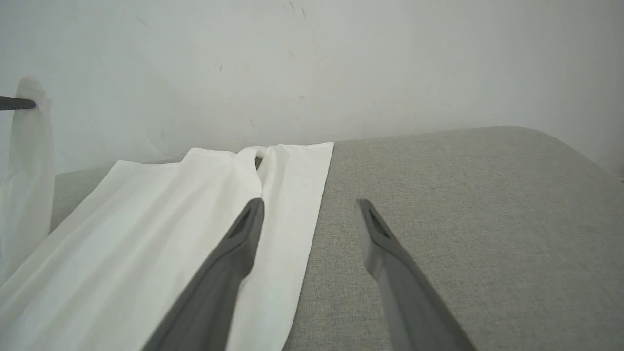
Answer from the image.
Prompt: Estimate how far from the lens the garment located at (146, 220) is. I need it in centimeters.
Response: 30.2 cm

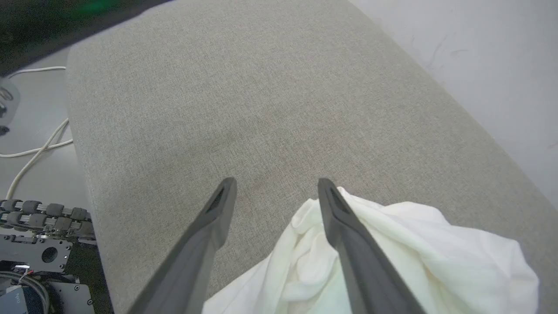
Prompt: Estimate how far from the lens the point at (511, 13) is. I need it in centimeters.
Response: 30.4 cm

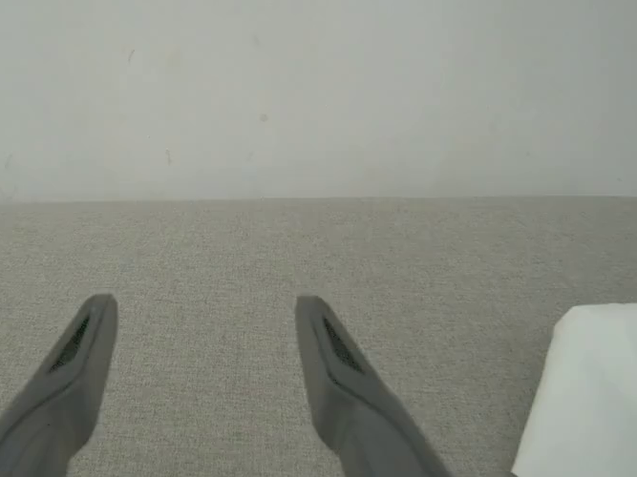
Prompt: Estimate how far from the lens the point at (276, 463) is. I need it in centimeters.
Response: 22.0 cm

